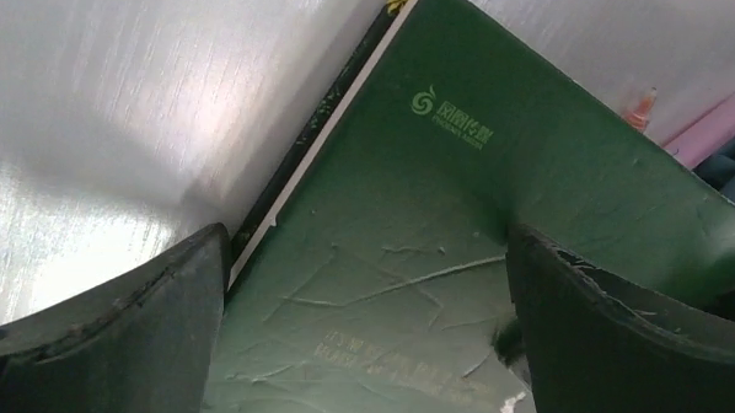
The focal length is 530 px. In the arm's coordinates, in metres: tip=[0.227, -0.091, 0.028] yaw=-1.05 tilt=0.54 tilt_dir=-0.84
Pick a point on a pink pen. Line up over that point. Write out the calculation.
Pink pen: at (717, 119)
Going straight down, the gripper lands at: (368, 233)
Gap right in the picture: about 0.219 m
Gap up in the picture: about -0.056 m, after correcting for the viewing angle (in raw pixels, the point is above the landing spot)
Picture right, in the arm's axes = (cos(yaw), sin(yaw)) = (cos(-1.05), sin(-1.05)) = (0.498, -0.867)
Picture up, in the arm's axes = (-sin(yaw), cos(yaw)) = (0.867, 0.498)
Move = gap right * picture right + gap up * picture up = 0.219 * (0.498, -0.867) + (-0.056) * (0.867, 0.498) = (0.061, -0.218) m
Goal = tip + move = (0.227, -0.091) + (0.061, -0.218) = (0.288, -0.309) m
Length of the move = sqrt(0.061^2 + (-0.218)^2) = 0.226 m
Lined up before the move (within 0.02 m)? 0.226 >= 0.02, so no
